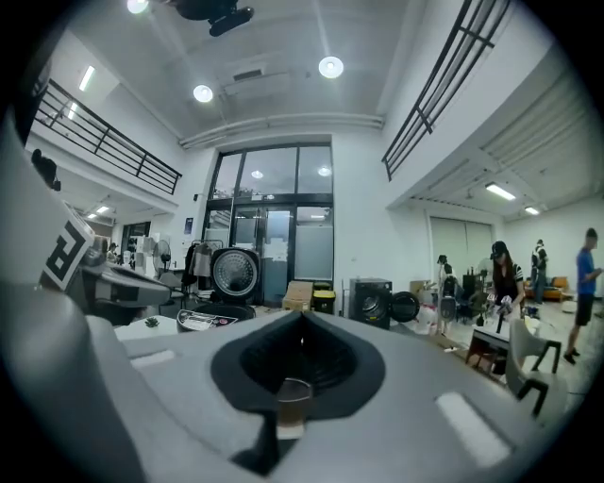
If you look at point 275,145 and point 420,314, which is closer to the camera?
point 420,314

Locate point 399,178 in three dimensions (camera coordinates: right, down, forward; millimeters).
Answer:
(1816, -1212, 2271)

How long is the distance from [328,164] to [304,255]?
2.46 m

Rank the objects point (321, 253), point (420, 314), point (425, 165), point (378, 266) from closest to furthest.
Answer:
point (425, 165) < point (420, 314) < point (378, 266) < point (321, 253)

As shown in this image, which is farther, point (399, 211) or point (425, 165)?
point (399, 211)

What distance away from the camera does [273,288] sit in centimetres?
319.5

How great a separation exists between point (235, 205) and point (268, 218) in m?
1.01

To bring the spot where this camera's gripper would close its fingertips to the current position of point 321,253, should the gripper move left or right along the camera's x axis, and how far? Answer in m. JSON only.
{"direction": "right", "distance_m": 0.407}

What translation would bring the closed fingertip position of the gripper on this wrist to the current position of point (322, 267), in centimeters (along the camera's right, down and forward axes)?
(42.6, 51.0, 307.4)

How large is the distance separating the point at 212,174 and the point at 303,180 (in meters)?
2.79

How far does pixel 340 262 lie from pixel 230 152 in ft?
15.03

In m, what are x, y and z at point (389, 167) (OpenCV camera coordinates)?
(2.017, -1.778, 2.842)

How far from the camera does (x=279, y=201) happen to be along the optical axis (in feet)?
11.07

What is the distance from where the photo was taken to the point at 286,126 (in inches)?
130.89

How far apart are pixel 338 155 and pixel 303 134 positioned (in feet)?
3.74

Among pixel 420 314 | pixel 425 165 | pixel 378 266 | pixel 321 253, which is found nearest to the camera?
pixel 425 165

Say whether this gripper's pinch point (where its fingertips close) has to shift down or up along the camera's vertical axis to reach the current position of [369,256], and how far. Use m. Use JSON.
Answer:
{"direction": "down", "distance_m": 0.230}

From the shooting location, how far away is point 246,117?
9.969 feet

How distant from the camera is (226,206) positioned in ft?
11.43

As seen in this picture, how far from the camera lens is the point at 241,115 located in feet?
9.83

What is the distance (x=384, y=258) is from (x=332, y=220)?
1.43 metres

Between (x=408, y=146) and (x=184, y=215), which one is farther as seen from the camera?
(x=184, y=215)

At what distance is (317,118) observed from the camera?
2999mm

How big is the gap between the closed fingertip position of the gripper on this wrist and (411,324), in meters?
2.89

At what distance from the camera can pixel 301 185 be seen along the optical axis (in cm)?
344.1

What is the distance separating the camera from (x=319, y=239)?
3.25 metres

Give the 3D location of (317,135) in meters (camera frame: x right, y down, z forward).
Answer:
(0.374, -2.913, 3.323)
